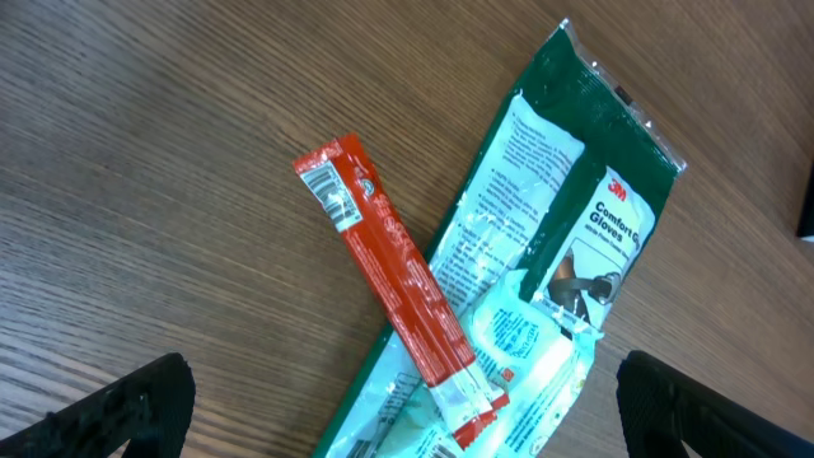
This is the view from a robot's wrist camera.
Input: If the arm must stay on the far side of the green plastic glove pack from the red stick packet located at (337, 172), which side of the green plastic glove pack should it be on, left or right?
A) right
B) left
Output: A) right
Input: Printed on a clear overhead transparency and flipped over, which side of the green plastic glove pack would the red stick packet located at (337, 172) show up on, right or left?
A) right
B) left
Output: A) right
